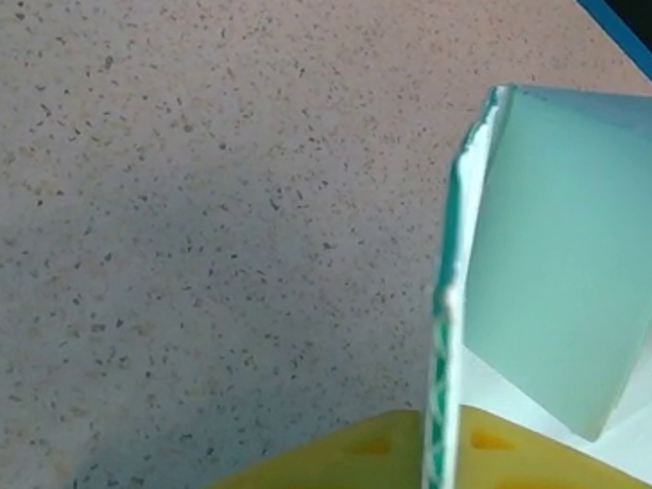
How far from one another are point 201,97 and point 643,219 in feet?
0.902

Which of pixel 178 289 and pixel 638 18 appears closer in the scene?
pixel 178 289

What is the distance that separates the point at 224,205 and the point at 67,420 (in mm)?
109

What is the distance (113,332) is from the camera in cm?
27.5

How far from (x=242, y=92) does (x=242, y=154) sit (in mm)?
36

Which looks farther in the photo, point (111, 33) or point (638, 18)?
point (638, 18)

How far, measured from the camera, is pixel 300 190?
0.345 m

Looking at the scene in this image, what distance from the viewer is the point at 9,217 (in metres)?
0.272

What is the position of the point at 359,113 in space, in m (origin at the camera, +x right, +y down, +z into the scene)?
(0.019, -0.073, 0.386)

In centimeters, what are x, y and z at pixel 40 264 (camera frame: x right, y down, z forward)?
(-10.4, 0.7, 27.1)

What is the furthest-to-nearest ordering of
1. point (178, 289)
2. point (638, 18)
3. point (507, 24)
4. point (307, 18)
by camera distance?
point (638, 18) → point (507, 24) → point (307, 18) → point (178, 289)

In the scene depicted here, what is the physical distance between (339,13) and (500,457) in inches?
14.67

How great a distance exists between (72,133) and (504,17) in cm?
34.3

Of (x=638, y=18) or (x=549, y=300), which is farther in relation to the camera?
(x=638, y=18)

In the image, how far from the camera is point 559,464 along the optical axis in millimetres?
72

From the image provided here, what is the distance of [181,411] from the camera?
277mm

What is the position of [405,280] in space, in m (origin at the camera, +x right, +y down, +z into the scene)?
(0.041, 0.018, 0.358)

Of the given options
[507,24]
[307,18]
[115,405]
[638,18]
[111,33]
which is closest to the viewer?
[115,405]

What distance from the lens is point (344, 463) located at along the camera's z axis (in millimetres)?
76

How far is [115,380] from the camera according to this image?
10.60 inches

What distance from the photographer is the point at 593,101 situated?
10.9cm

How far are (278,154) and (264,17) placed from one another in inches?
3.37

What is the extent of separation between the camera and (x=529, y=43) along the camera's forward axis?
1.682 feet
